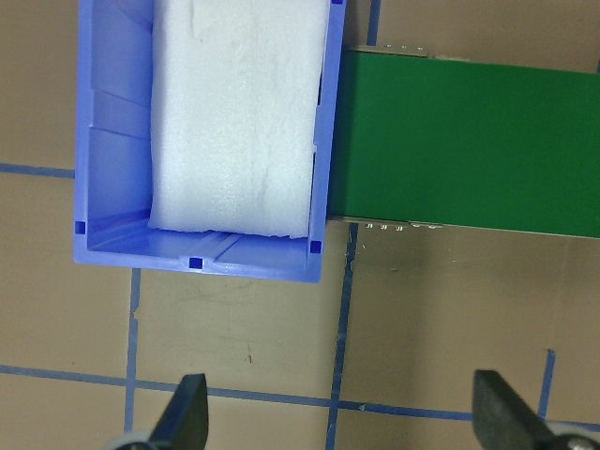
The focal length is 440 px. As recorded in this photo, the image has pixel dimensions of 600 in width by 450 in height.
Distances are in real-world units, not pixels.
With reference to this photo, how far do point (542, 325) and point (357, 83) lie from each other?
346 millimetres

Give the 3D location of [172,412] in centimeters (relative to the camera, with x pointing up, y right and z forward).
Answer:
(-5.6, -4.0, 12.9)

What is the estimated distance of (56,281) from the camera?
20.00 inches

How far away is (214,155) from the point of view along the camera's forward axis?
451 millimetres

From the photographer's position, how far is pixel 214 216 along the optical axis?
0.459 meters

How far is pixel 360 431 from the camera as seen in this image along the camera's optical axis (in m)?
0.523

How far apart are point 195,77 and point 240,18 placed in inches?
2.90

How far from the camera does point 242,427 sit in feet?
1.723

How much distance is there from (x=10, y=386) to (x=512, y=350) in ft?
1.962

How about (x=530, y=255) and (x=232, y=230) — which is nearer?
(x=232, y=230)

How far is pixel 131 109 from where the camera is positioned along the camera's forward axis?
42.0 cm

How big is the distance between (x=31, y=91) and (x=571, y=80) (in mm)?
554

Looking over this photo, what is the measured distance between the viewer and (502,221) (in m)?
0.419

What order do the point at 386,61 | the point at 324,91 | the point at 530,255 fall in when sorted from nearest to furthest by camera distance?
the point at 324,91
the point at 386,61
the point at 530,255

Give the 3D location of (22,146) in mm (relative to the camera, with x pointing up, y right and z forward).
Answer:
(87, -318, 488)

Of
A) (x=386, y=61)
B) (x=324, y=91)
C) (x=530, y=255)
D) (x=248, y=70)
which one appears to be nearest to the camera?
(x=324, y=91)

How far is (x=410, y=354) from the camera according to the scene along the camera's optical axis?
51.0 cm

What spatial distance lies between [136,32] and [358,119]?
23.0 centimetres

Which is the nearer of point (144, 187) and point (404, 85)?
point (404, 85)

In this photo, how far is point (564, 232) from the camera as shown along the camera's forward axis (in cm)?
41.9

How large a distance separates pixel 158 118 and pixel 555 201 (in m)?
0.399

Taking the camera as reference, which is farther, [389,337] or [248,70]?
[389,337]

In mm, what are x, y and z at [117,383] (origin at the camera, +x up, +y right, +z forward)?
(-190, -227, 522)
